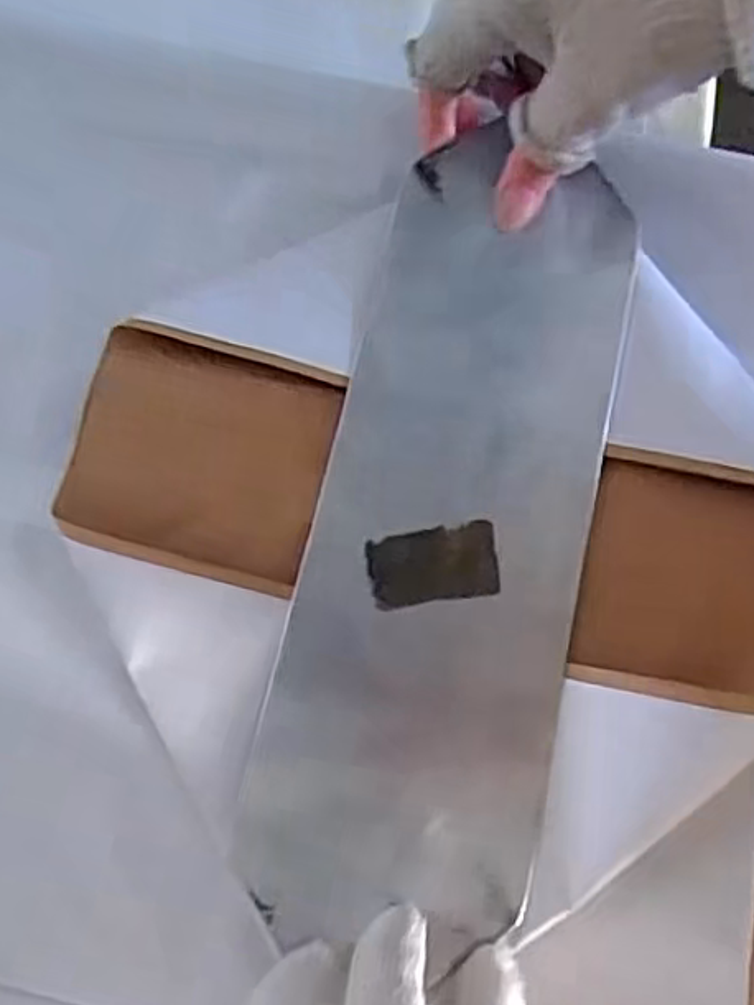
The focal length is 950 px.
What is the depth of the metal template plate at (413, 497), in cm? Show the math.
Opposite edges: (503, 123), (329, 940)
Real span ≈ 30.0 cm
Span in pixels = √((503 − 329)² + (940 − 123)²) = 835 px
Distance from the camera = focal length × real span ÷ span in pixels = 950 × 30.0 ÷ 835 = 34.1 cm
